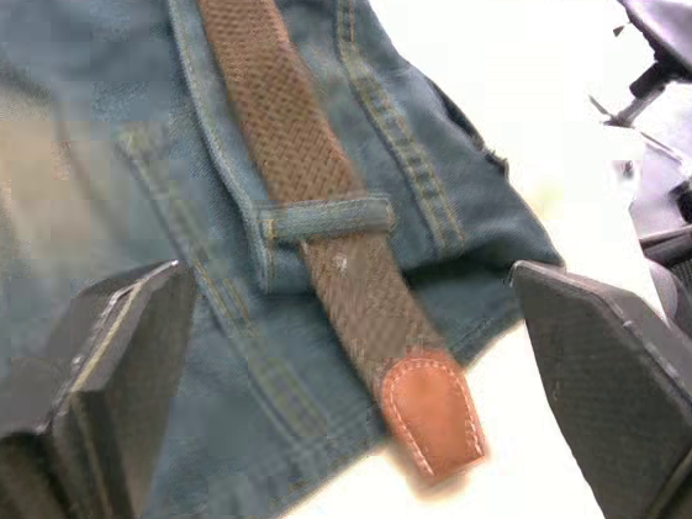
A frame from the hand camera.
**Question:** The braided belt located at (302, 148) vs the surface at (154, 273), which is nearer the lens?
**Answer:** the surface at (154, 273)

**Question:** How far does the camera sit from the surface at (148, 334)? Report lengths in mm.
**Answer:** 71 millimetres

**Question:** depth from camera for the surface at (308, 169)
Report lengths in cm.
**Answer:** 23.3 centimetres

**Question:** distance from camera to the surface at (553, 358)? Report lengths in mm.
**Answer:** 88 millimetres

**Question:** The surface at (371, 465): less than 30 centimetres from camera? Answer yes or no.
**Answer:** yes

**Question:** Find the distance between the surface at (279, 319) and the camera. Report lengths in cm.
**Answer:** 20.4 centimetres

